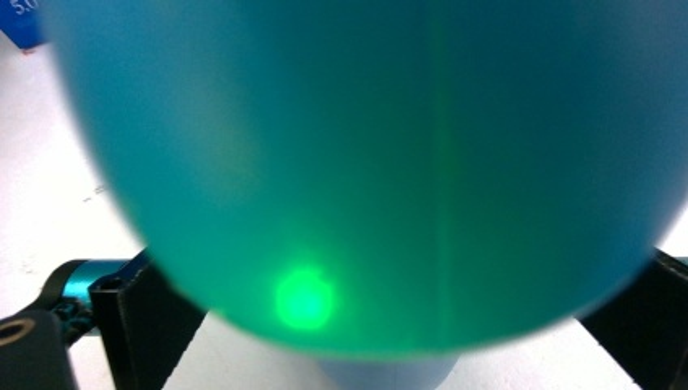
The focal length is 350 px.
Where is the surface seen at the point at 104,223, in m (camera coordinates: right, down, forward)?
(-0.135, 0.017, 0.198)

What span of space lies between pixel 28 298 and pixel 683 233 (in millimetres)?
322

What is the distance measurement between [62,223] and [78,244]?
0.021 metres

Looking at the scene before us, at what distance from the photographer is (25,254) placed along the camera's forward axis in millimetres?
192

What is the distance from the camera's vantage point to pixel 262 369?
15.1 centimetres

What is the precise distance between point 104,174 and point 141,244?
5.0 centimetres

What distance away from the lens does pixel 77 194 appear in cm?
21.1

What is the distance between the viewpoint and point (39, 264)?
7.40 inches

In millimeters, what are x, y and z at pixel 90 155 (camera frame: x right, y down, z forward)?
(-164, -25, 227)

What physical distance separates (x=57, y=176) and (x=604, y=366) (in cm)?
30.6

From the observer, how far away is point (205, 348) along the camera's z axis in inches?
6.19

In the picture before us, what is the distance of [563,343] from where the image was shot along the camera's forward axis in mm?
145

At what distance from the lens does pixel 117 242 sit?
0.191 metres

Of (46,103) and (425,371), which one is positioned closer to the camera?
(425,371)

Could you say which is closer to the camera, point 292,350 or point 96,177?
point 292,350

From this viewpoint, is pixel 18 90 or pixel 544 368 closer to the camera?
pixel 544 368

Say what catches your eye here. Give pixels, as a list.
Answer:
- bottle [365, 163]

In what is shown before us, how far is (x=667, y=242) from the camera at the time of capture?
0.534 ft
